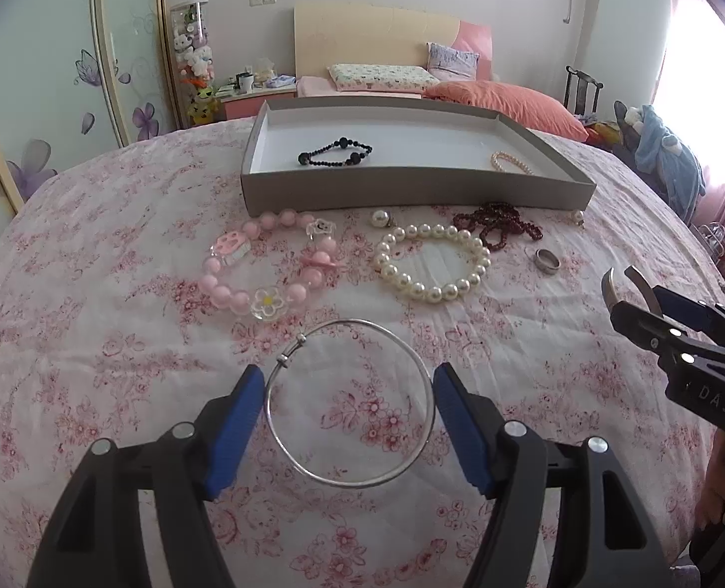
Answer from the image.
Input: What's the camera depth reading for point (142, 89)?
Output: 109.3 cm.
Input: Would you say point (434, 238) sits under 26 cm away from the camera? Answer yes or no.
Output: Yes.
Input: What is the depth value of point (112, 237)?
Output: 18.8 cm.
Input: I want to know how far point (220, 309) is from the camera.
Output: 15.4 cm.
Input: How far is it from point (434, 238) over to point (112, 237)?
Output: 25.6 cm.
